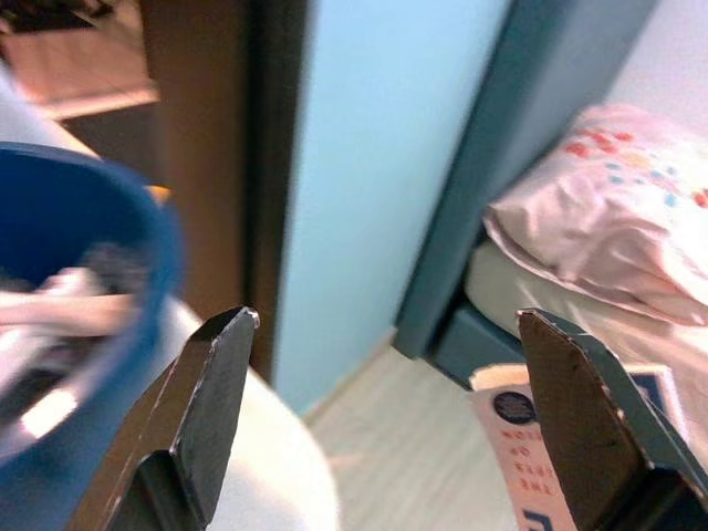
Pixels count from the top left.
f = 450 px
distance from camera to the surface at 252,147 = 18.7 inches.
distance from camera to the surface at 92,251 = 14.7 inches.
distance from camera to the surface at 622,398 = 2.9 inches.
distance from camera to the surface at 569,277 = 32.7 inches.
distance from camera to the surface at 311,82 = 16.8 inches.
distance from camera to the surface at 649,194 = 30.9 inches.
